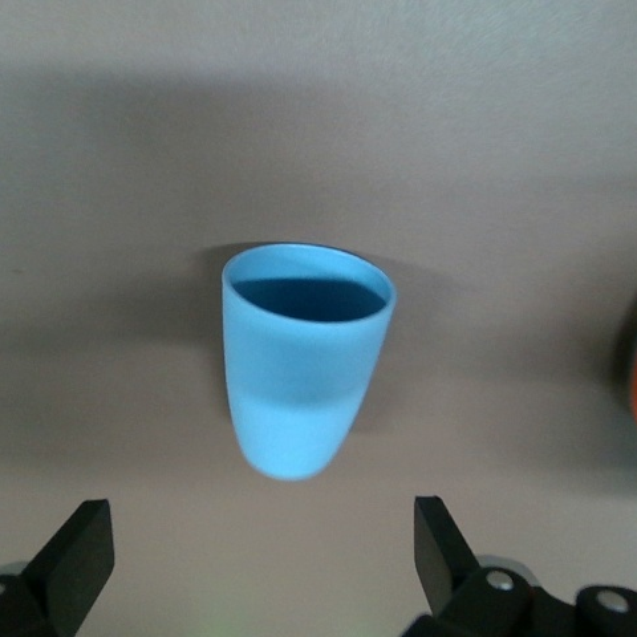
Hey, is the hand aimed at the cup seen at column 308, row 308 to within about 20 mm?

No.

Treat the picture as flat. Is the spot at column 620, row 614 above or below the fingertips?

The spot at column 620, row 614 appears below the fingertips in the picture.

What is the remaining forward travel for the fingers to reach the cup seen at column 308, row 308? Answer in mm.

112 mm from the fingertips.

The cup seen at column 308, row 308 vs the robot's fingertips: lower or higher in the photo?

In the photo, the cup seen at column 308, row 308 appears higher than the robot's fingertips.

